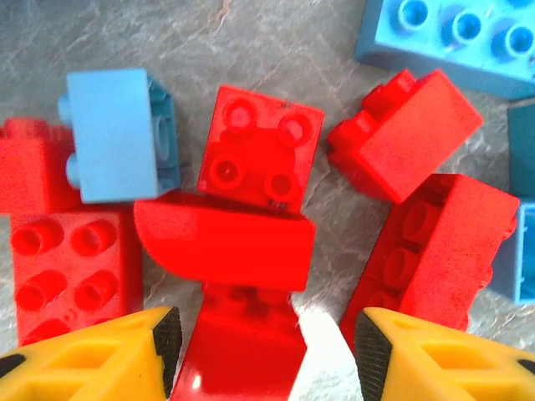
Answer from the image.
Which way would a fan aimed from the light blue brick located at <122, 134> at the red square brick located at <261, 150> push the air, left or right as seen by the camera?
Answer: right
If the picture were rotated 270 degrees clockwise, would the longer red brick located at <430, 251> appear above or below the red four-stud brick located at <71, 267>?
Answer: above
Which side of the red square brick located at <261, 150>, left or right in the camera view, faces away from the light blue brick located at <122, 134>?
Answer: right
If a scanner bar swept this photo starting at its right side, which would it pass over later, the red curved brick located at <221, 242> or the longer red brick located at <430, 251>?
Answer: the red curved brick
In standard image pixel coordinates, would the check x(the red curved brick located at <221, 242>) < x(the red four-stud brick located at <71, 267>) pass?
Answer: no
